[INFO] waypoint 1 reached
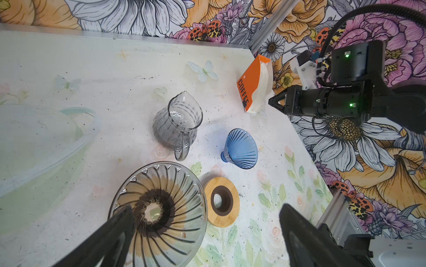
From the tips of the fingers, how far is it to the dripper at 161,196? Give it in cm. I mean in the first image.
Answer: 15.5
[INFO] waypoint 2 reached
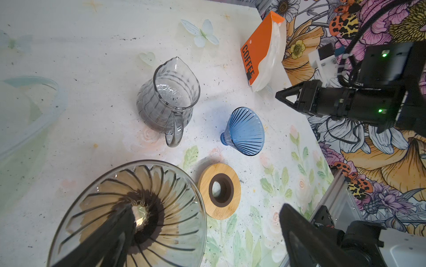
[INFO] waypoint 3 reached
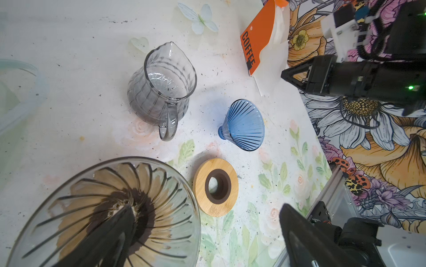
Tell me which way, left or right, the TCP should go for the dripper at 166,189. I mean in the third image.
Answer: left
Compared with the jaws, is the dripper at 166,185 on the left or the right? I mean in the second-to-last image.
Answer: left
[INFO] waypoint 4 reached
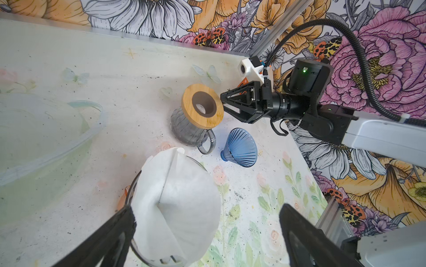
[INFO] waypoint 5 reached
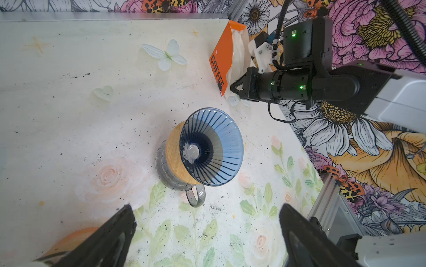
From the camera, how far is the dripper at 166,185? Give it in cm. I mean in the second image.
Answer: 14.8
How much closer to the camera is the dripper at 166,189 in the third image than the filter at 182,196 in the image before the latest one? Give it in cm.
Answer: 7.5
